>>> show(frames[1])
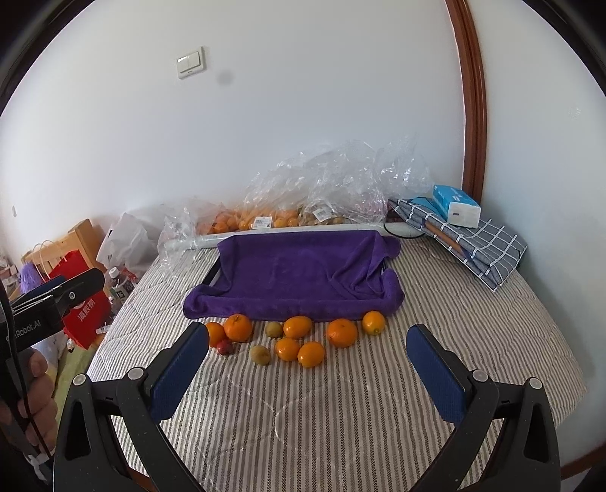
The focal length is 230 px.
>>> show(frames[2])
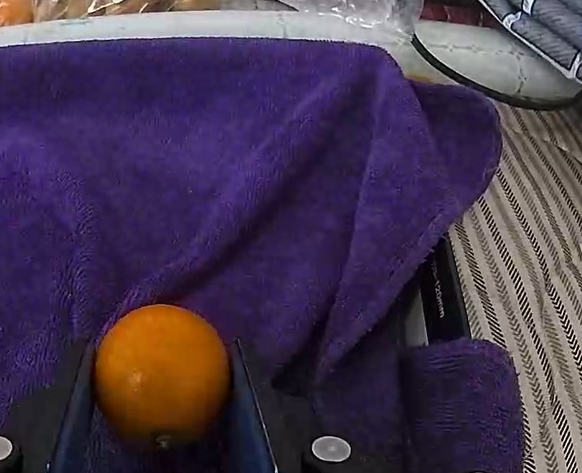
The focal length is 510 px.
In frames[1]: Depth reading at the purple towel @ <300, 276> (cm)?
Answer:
43.5 cm
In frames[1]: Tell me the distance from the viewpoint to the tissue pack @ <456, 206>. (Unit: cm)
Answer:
44.2 cm
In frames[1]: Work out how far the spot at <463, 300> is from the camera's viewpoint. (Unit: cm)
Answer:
33.5 cm
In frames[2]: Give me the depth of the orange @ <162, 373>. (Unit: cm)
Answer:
9.6 cm
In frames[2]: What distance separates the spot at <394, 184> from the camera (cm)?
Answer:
15.4 cm
